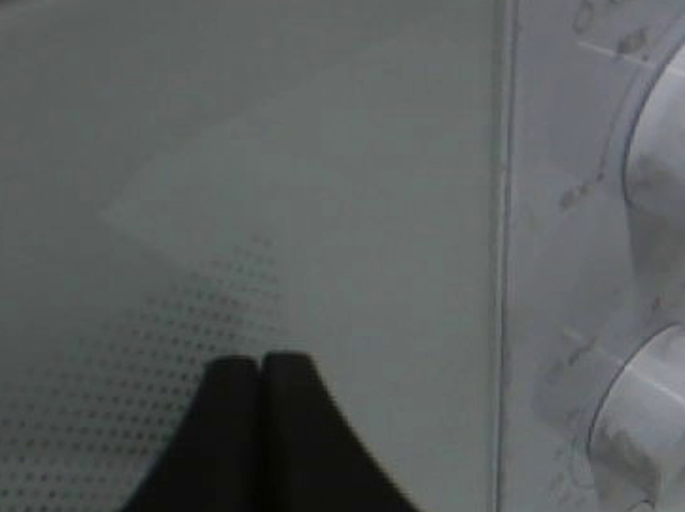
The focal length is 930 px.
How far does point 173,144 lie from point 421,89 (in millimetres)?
41

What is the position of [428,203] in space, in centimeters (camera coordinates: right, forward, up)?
(1.3, 14.3, 0.8)

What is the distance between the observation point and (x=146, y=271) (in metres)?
0.109

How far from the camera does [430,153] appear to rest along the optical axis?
0.138m

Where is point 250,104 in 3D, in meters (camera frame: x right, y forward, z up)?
(-0.011, 0.110, 0.018)

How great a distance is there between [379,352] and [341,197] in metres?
0.033

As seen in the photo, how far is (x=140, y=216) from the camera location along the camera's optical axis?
105 millimetres

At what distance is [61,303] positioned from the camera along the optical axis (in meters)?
0.103

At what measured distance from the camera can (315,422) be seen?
99mm

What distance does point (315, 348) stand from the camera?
0.138 m

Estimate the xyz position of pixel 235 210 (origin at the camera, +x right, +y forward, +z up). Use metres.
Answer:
(-0.013, 0.115, 0.006)

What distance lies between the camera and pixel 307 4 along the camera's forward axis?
109 millimetres

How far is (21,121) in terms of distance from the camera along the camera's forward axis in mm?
90

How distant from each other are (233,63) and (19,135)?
2.7 cm

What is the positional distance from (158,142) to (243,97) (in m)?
0.012

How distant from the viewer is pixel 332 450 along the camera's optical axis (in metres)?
0.094
